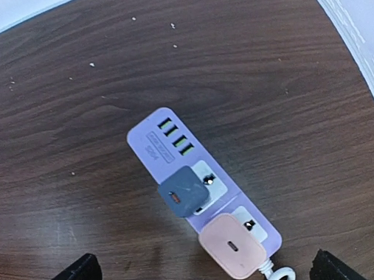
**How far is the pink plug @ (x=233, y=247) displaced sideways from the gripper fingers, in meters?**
right 0.017

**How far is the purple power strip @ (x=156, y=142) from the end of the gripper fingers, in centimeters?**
13.6

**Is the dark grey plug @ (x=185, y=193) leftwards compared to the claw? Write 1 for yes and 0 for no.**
1

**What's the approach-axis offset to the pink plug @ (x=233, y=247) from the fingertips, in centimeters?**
4.2

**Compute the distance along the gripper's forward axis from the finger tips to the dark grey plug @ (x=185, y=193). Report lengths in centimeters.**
7.2

